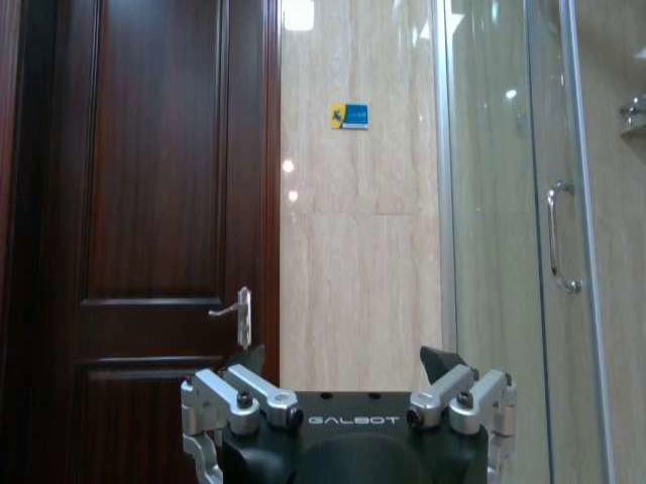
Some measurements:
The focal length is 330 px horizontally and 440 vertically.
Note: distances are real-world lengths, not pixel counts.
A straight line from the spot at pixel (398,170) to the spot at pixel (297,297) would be four hundred fifty millimetres long.
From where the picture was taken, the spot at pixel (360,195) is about one thousand fifty-four millimetres away.
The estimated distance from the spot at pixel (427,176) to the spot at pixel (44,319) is one thousand two hundred seventy-two millimetres.
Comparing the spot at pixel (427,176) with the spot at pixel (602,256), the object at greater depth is the spot at pixel (427,176).
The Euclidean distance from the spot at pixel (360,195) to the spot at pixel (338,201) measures seventy-four millimetres.
